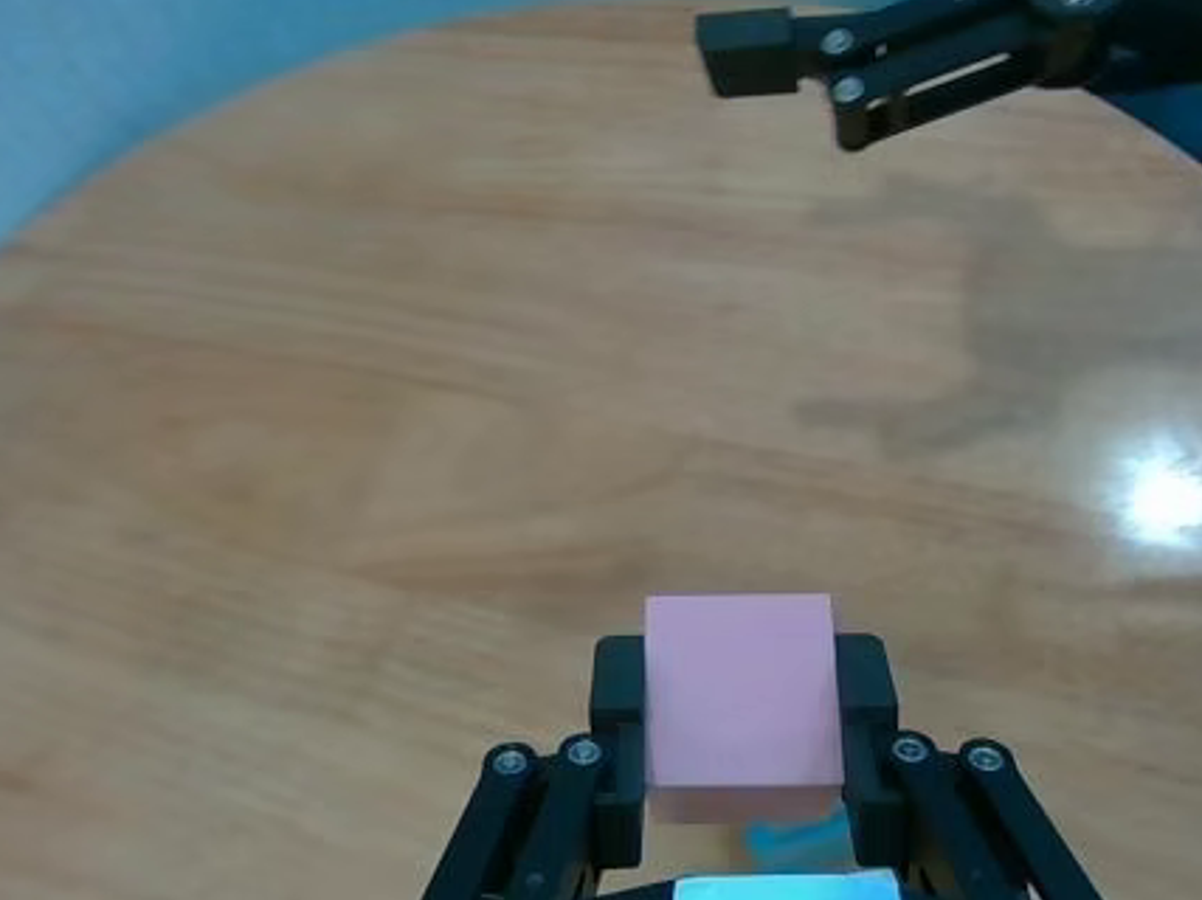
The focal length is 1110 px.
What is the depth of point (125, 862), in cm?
31.3
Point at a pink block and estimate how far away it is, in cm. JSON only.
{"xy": [744, 701], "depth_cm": 16.7}
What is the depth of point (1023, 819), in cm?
13.3
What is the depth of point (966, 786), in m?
0.14
